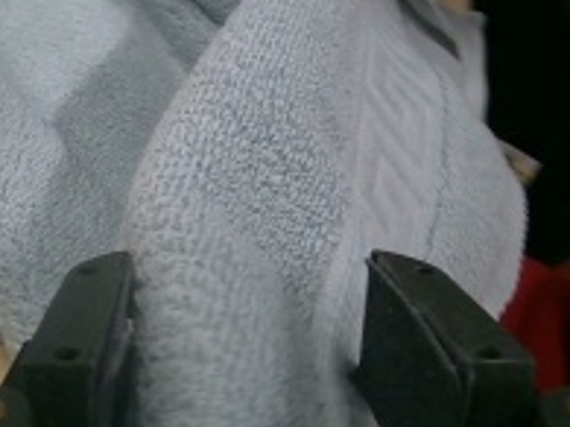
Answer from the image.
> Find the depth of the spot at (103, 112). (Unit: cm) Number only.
18
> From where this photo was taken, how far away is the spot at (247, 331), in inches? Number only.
4
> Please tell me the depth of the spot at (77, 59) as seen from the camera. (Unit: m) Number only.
0.19
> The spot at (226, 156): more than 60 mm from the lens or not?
yes
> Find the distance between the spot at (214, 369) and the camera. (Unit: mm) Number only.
87
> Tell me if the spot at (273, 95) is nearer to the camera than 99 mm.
no
